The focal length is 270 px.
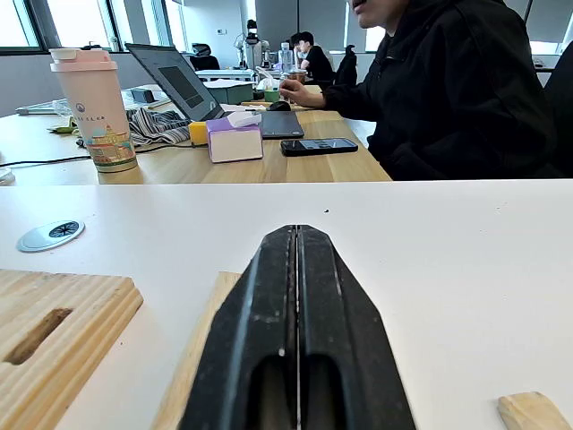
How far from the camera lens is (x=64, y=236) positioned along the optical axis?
0.28 metres

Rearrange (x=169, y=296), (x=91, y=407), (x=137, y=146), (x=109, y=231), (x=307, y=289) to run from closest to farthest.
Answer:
(x=307, y=289), (x=91, y=407), (x=169, y=296), (x=109, y=231), (x=137, y=146)

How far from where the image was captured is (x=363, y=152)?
576 millimetres

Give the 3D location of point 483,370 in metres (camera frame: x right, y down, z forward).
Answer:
(0.114, 0.086, 0.161)

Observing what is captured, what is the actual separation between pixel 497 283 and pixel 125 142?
0.55m

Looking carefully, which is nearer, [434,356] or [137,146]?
[434,356]

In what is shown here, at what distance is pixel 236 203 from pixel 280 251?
0.28 meters

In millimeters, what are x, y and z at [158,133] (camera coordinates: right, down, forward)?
(-308, -209, 626)

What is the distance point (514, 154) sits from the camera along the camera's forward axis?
490 mm

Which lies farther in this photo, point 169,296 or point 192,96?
point 192,96

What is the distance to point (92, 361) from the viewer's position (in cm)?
15.9

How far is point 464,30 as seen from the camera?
495 millimetres

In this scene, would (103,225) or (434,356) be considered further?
(103,225)

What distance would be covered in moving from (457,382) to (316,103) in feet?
3.14

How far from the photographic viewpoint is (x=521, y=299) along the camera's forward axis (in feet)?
0.69

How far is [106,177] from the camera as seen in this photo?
0.45m

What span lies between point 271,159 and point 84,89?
0.991 ft

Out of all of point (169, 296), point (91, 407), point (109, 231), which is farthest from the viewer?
point (109, 231)

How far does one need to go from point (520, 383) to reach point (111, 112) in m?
0.57

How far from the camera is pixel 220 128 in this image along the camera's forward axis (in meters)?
0.49

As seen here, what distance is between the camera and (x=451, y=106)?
54.1 cm

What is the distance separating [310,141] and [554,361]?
0.53 m

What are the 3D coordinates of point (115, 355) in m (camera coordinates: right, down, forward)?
(-0.109, 0.081, 0.169)
